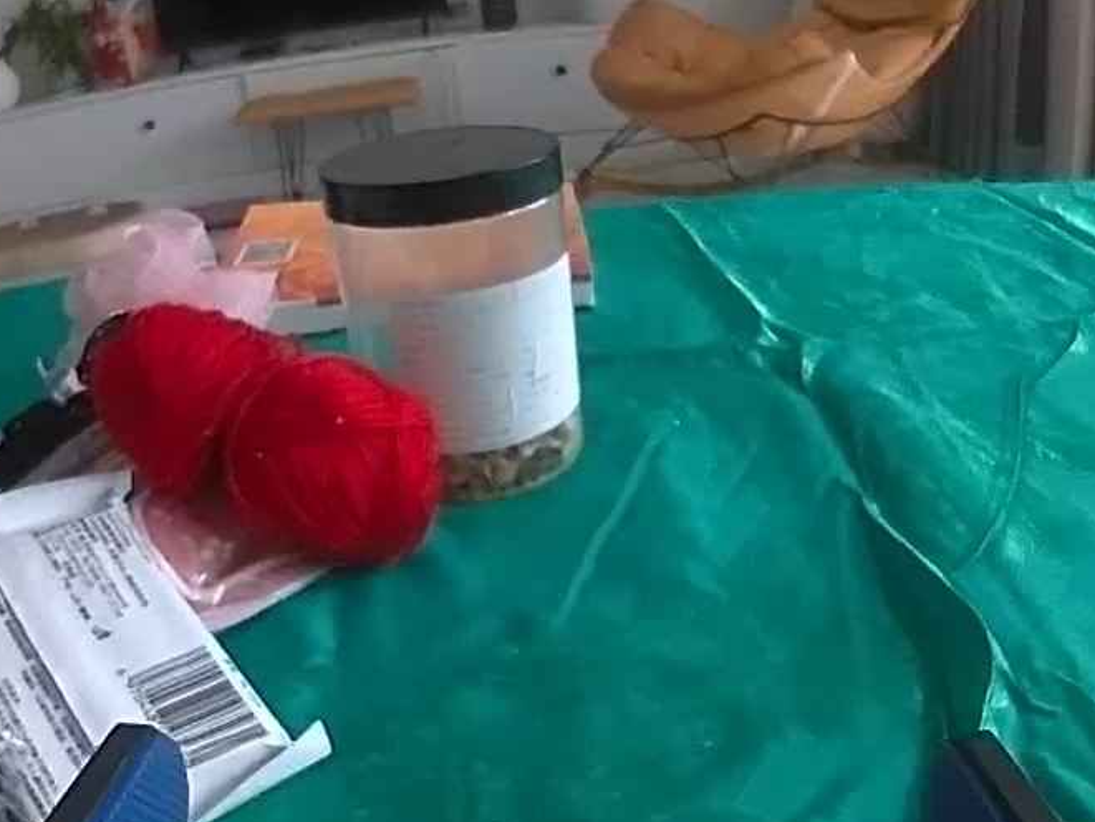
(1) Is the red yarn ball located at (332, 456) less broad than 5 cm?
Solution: Nope
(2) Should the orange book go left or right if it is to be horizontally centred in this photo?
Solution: right
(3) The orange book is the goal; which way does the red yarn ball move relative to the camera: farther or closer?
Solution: farther
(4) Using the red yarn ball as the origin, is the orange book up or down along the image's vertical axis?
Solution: up
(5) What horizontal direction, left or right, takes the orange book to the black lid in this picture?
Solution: right
